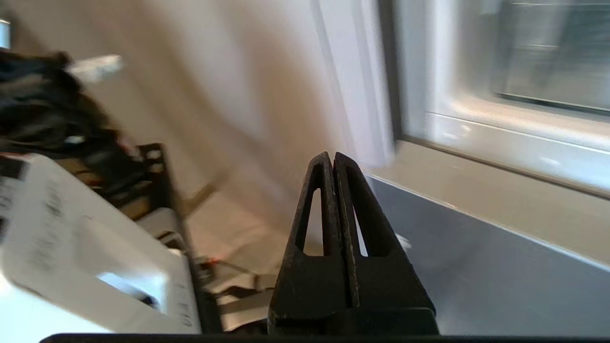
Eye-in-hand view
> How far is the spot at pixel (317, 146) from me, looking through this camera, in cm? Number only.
51.9
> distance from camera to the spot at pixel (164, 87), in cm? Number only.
82.2
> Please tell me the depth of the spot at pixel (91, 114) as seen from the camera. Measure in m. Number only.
0.468
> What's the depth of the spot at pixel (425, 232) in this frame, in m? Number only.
0.320
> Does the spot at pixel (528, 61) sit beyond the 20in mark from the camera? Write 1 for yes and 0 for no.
0
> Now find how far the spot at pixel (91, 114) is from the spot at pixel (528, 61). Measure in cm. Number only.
54.6
